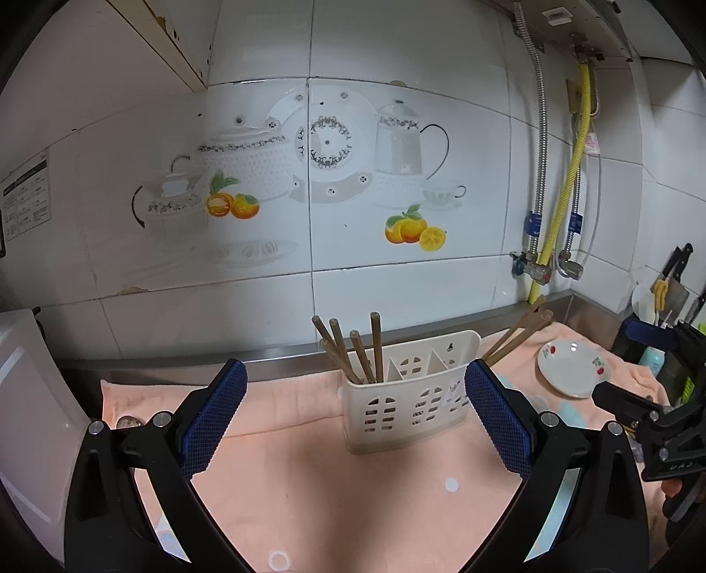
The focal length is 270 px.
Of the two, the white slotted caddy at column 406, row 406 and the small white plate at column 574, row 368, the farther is the small white plate.
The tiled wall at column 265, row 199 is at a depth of 29.6 centimetres.
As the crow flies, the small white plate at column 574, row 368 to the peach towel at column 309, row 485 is 55.4 centimetres.
